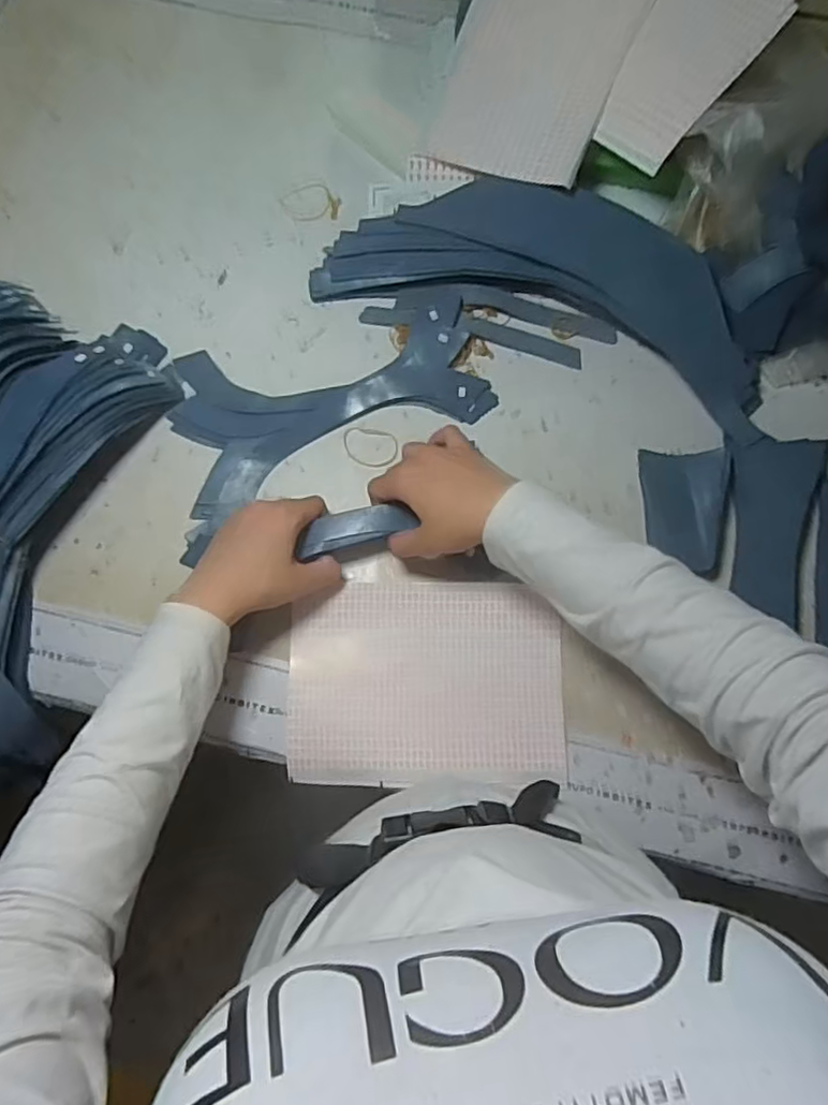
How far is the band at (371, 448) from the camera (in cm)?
54.4
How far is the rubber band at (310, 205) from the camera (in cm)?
59.7
